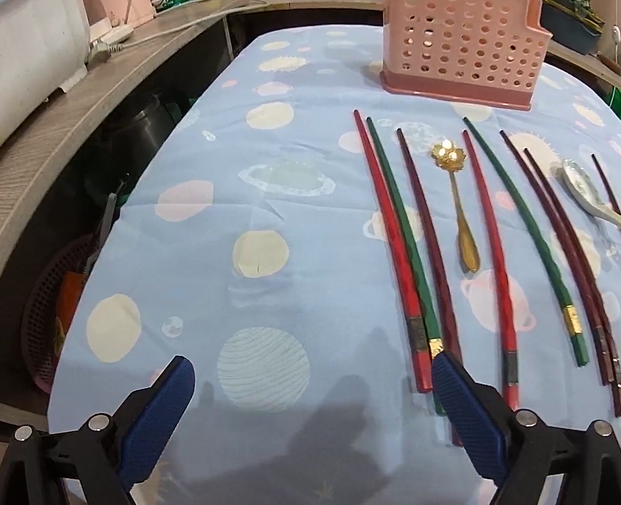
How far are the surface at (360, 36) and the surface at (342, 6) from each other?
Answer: It comes to 0.157 m.
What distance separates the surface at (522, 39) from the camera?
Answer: The surface at (522, 39) sits about 0.205 m away.
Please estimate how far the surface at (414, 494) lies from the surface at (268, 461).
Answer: 0.073 m or so.
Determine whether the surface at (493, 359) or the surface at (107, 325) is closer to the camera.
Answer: The surface at (493, 359).
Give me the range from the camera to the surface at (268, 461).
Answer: Roughly 0.123 m.
